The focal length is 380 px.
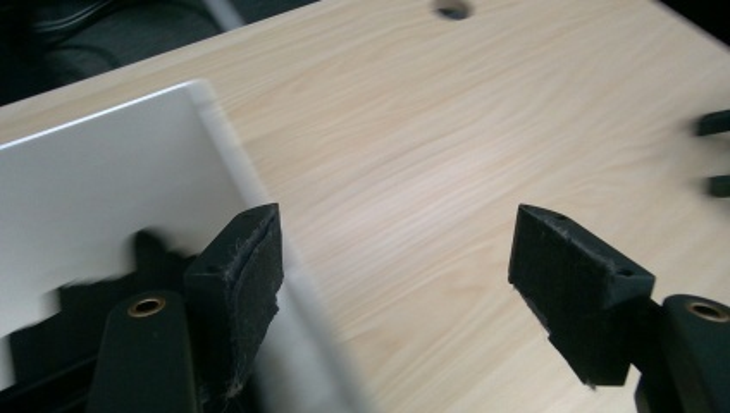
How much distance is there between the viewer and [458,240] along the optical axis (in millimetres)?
305

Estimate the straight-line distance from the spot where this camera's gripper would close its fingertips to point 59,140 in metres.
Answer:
0.149

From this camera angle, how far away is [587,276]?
73 mm

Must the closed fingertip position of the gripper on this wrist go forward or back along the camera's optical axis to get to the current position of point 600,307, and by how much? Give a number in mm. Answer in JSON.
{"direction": "back", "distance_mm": 44}

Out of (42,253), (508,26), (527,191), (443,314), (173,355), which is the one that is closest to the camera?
(173,355)

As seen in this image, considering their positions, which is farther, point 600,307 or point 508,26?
point 508,26

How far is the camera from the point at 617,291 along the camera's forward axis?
67 mm

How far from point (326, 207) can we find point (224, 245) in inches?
9.26

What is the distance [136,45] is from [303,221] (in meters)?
1.347

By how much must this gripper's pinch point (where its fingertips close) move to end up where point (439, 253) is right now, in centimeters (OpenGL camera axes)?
(5.0, -3.0, -18.5)

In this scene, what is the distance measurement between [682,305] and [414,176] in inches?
10.71

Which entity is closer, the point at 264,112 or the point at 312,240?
the point at 312,240

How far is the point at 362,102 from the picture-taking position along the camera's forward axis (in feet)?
1.206

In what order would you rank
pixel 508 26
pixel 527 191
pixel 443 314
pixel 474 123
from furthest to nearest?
pixel 508 26, pixel 474 123, pixel 527 191, pixel 443 314

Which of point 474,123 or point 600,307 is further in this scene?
point 474,123

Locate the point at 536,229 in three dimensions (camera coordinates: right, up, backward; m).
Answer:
(0.041, -0.006, -0.090)

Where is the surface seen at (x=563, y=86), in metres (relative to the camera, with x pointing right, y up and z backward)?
(0.213, 0.129, -0.399)

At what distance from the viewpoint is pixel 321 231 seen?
0.988ft

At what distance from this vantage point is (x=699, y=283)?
303 millimetres

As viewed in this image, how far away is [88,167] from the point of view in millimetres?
175

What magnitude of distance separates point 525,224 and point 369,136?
0.266 m

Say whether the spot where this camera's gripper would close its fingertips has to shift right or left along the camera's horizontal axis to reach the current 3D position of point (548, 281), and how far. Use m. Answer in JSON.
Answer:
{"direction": "right", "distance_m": 0.033}

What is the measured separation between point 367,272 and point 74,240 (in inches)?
7.33

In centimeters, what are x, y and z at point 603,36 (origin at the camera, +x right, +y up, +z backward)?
(28.4, 20.2, -44.1)

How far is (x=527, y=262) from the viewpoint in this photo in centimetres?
9.4

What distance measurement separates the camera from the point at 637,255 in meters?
0.311

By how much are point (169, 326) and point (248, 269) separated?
1.8 centimetres
